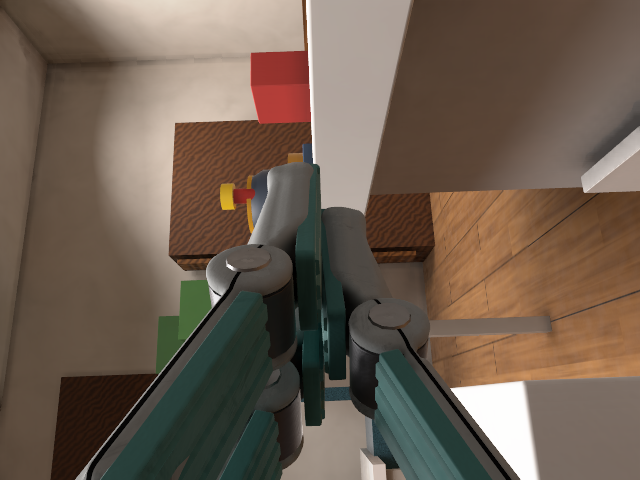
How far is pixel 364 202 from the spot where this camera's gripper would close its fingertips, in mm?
257

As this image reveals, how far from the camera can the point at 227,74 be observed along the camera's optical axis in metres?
4.24

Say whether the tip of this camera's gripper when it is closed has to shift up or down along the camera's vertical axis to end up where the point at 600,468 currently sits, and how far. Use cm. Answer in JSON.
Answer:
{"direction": "down", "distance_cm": 6.9}

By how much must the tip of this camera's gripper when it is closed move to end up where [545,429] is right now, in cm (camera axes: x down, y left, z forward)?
(5.8, -7.7, 4.5)

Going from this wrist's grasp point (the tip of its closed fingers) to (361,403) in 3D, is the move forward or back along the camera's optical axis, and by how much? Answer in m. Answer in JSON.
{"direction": "back", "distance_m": 0.032}

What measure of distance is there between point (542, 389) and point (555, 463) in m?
0.02

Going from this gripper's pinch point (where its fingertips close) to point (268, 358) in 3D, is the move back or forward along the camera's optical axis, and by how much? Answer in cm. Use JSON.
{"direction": "back", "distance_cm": 4.4}

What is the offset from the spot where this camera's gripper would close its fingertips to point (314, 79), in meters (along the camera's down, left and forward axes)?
(-0.079, 0.002, 0.103)

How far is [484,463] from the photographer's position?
69 mm

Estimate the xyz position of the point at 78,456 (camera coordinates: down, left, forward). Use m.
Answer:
(1.390, 1.551, 3.356)

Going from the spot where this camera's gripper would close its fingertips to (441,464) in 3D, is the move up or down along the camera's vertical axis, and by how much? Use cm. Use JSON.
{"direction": "down", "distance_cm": 2.4}

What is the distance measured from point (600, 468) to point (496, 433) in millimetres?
43

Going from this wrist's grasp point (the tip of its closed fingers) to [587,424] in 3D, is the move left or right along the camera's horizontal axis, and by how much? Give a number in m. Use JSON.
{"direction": "right", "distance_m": 0.091}

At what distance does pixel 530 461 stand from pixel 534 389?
2.4cm

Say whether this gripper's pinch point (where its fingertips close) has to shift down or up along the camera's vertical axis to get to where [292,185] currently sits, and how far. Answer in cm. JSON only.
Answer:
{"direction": "up", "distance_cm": 1.9}

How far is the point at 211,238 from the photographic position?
11.001 ft

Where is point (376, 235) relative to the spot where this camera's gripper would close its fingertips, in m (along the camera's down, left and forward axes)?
(-0.035, -0.362, 3.219)

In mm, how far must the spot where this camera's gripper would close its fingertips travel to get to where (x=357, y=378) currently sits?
40

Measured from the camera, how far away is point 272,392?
98 millimetres

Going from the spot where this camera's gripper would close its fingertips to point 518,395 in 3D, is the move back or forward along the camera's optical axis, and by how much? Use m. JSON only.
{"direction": "forward", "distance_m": 0.052}
